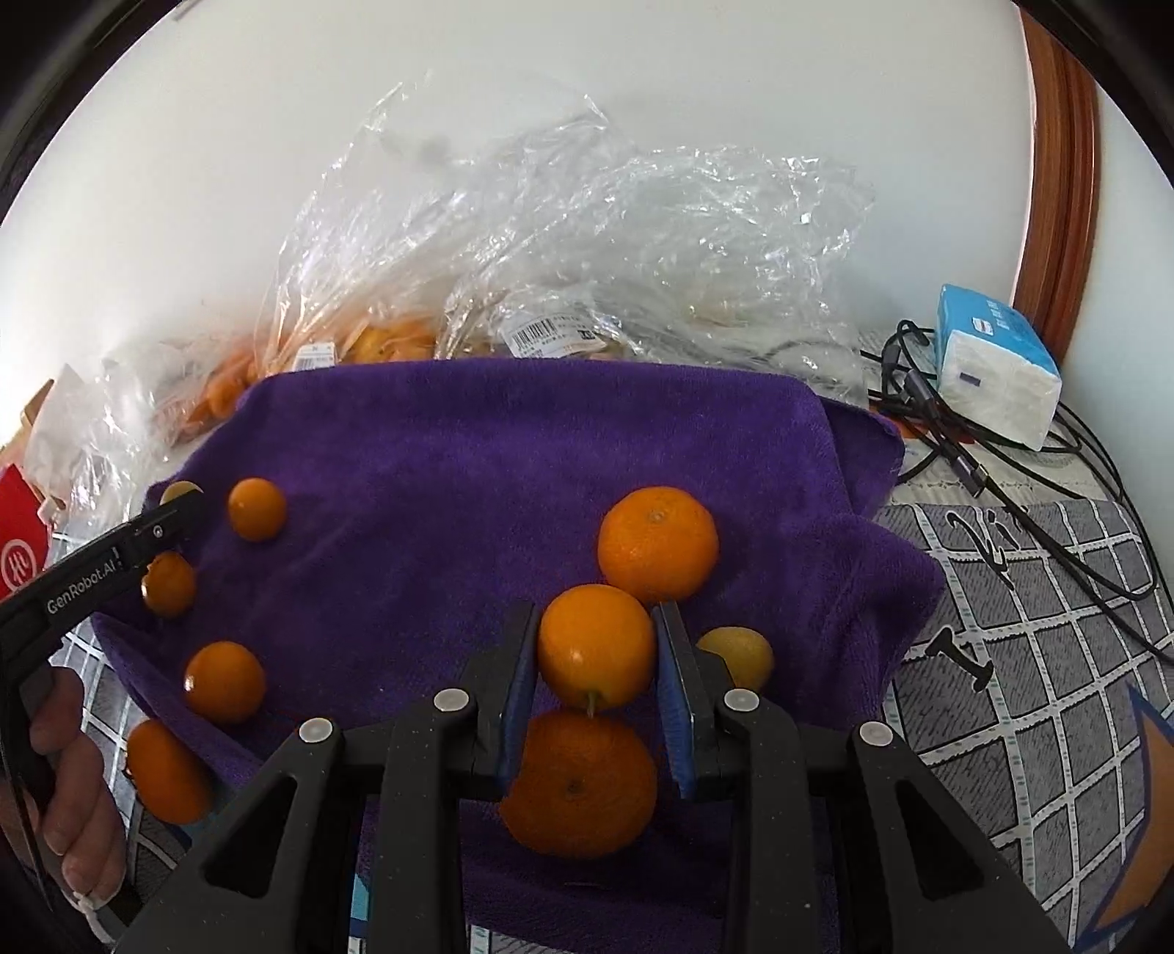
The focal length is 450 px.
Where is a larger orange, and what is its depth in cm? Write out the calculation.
Pixel: (658, 543)
Edge pixels: (604, 515), (711, 572)
Apparent size = sqrt((711 - 604)^2 + (572 - 515)^2) = 121 px
Real size ≈ 3.9 cm
Distance from the camera = focal length * real size / apparent size = 450 * 3.9 / 121 = 14.5 cm
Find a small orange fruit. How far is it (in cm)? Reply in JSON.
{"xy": [596, 643], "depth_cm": 9.7}
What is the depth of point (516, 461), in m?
0.204
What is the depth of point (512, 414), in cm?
21.6
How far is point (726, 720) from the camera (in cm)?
7.1
